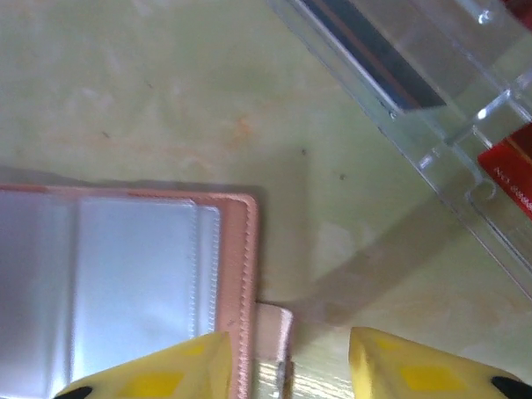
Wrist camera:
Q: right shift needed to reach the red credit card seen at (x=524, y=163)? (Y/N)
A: Y
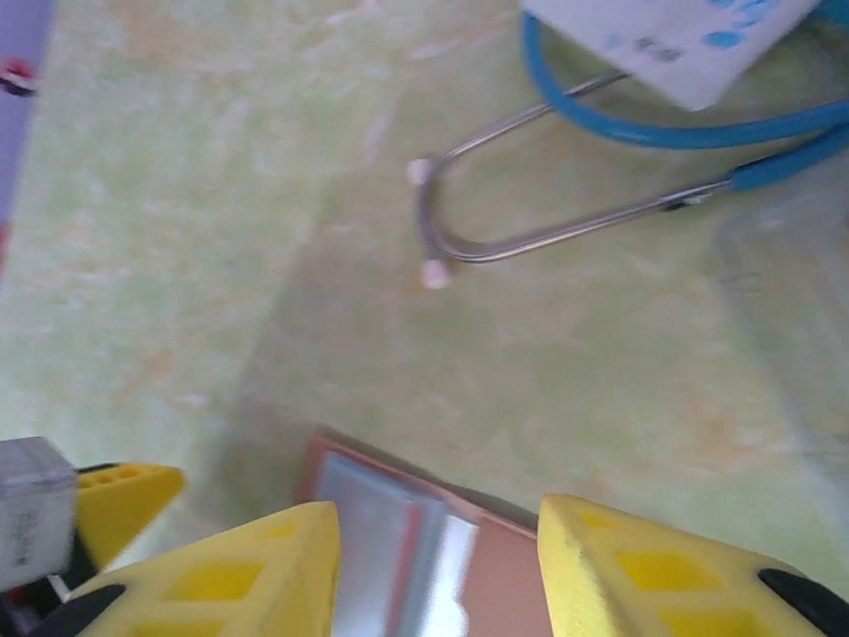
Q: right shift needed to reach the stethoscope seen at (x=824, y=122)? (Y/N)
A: Y
